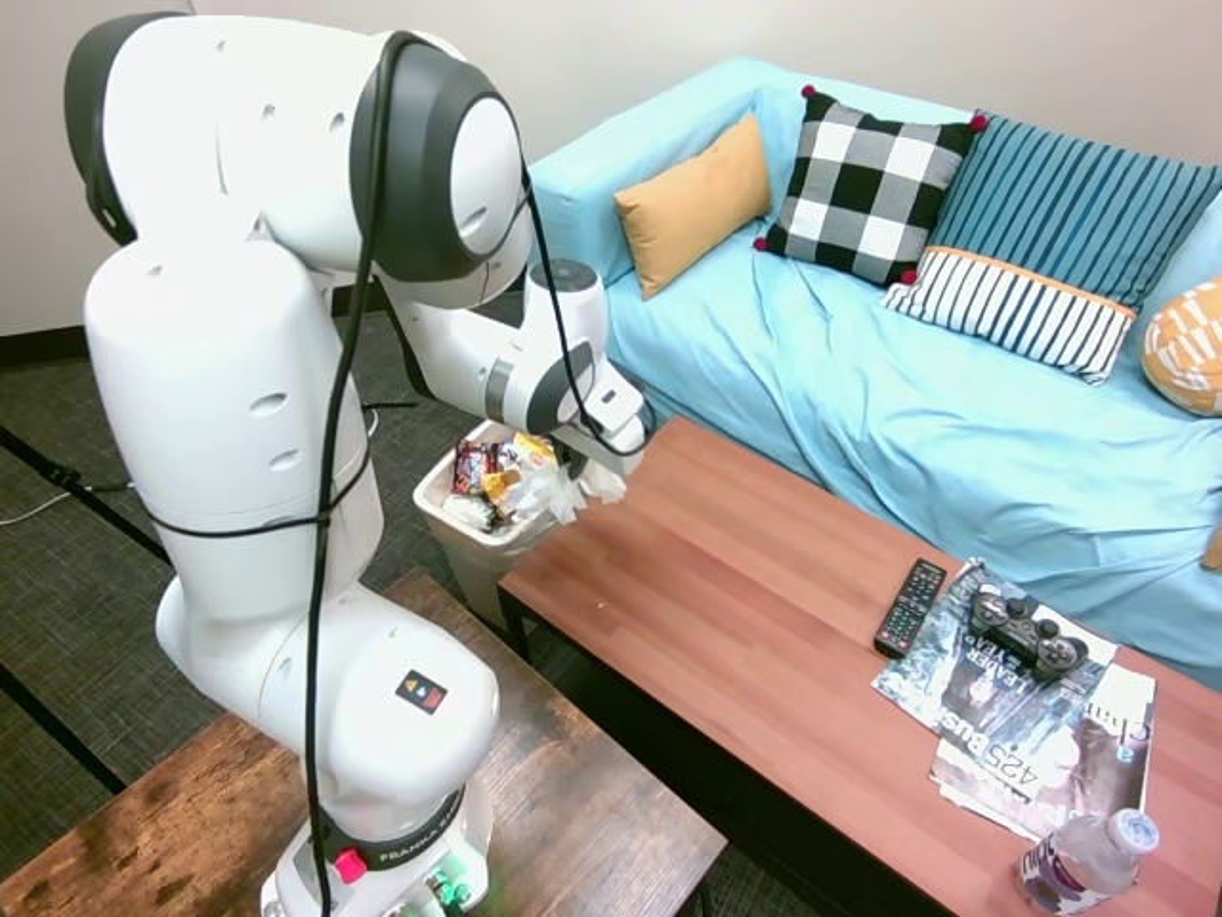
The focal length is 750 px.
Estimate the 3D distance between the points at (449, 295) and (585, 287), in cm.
22.0
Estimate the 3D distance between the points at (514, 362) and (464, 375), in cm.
5.3
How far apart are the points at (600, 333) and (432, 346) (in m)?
0.18
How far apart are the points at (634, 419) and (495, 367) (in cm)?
20.8
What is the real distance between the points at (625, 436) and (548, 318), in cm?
19.0
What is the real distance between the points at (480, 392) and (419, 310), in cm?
11.4
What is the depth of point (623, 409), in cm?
84.3
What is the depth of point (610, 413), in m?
0.84
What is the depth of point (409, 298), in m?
0.61
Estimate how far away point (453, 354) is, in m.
0.73
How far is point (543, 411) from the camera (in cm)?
72.3
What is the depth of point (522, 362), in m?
0.72
